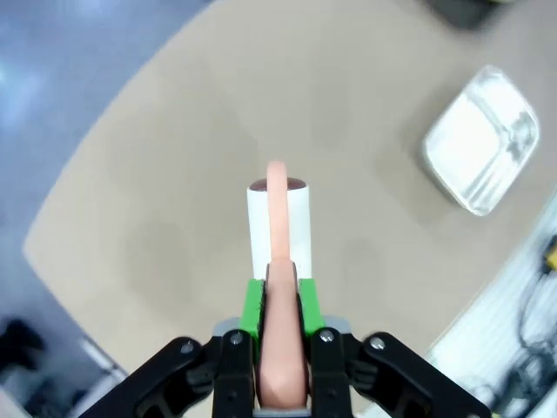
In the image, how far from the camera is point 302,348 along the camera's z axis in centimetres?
11.9

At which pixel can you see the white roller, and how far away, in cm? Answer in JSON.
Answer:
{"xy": [298, 222], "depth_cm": 20.5}

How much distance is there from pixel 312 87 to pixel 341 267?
237 millimetres

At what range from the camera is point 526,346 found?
1.781 ft

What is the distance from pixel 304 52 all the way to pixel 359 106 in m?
0.103

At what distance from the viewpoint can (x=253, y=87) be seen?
389mm

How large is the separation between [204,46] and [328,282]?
1.186 ft

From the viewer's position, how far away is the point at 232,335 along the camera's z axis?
113 millimetres

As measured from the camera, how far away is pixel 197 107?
0.393m

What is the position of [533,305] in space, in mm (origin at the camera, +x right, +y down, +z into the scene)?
(589, 211, 538)

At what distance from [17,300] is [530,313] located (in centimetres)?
200.3

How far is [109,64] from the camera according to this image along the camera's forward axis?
111.2 centimetres

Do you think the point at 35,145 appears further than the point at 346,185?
Yes

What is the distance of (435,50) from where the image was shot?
0.378m

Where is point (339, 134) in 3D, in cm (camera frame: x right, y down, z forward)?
(7.9, -10.1, 39.0)

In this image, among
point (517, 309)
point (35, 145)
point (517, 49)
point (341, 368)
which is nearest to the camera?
point (341, 368)

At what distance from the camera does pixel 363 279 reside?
15.76 inches

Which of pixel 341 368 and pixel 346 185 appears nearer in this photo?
pixel 341 368
